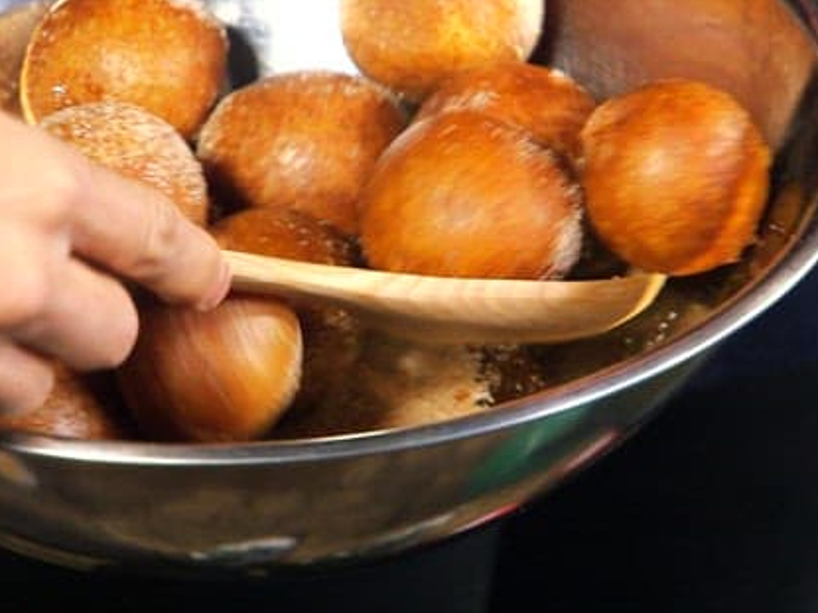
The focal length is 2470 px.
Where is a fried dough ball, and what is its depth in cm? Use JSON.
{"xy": [470, 204], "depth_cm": 56.7}
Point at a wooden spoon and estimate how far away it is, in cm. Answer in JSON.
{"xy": [454, 302], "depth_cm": 55.0}
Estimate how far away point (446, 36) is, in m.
0.629
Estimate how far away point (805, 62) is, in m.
0.579
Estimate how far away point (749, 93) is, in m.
0.607
